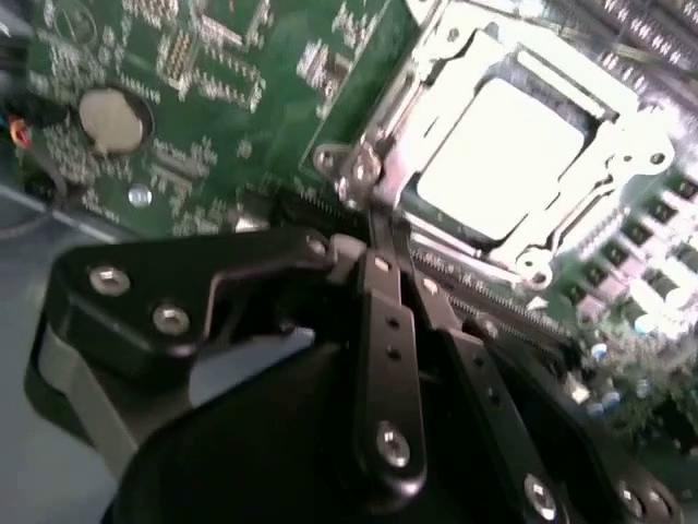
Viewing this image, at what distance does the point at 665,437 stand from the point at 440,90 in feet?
0.646

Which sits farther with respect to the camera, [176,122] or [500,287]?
[500,287]

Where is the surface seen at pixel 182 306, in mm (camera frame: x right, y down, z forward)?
(-29, 8, 75)

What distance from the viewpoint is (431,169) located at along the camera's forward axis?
5.48 inches

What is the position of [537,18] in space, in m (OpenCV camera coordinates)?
(0.054, -0.068, 0.121)

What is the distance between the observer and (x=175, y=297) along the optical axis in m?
0.076

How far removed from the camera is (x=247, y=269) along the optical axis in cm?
9.1

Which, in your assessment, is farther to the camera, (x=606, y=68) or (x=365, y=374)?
(x=606, y=68)

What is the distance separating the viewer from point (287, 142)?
0.144m

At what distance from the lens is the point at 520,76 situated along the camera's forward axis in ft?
0.416

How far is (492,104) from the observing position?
0.128 m

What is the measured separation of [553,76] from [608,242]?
68 mm

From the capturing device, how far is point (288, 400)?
7.2 centimetres

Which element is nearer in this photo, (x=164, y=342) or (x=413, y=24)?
(x=164, y=342)

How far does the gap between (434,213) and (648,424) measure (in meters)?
0.162

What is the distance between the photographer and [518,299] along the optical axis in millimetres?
174

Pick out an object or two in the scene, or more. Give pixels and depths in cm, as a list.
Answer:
- silvery cpu cover (464, 49): 12.2 cm
- green board (219, 66): 13.2 cm

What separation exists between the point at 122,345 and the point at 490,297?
0.463ft
